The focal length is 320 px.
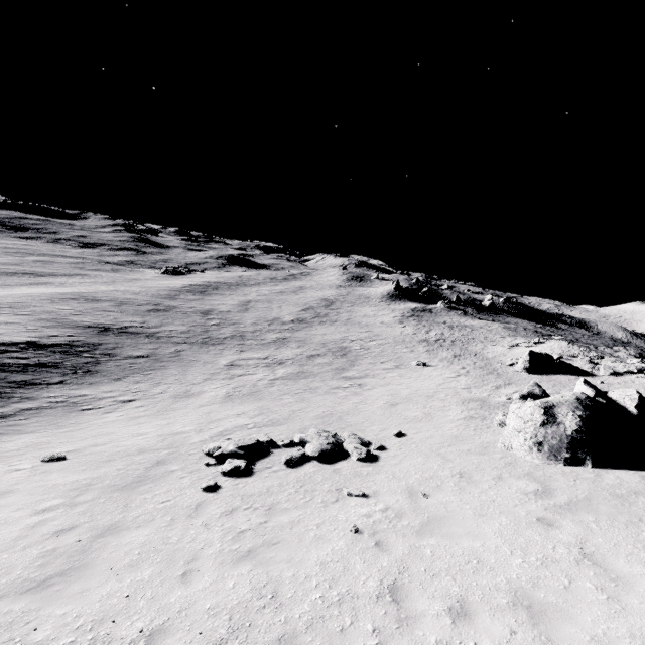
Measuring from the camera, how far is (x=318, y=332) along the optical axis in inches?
1993

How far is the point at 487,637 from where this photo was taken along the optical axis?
5035 millimetres

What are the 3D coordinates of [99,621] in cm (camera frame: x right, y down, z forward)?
(-397, 531, 573)

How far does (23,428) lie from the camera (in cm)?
1609

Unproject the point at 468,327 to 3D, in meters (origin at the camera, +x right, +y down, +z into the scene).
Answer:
(26.92, 0.84, 59.62)

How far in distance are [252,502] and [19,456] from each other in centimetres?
1122

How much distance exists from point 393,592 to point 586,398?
1112 cm

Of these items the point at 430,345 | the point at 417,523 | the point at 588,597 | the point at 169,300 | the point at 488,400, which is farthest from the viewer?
the point at 169,300

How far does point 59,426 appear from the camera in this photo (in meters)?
16.8

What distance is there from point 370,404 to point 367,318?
41187 mm

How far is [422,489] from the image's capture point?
9.91 m

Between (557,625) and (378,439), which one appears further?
(378,439)

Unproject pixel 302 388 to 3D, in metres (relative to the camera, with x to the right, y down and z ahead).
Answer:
(-1.55, 5.19, 25.36)

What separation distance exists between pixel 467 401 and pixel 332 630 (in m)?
18.8

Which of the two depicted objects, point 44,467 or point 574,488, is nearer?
point 574,488

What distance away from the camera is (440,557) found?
686cm

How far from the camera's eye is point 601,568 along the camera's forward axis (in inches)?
249

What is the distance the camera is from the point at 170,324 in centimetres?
4397

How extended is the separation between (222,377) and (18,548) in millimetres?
20189

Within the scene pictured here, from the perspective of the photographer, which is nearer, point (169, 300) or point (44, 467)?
point (44, 467)

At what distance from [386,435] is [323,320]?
141 ft

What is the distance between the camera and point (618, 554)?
6.70 meters

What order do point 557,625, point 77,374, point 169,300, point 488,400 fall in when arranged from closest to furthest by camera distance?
point 557,625 < point 488,400 < point 77,374 < point 169,300
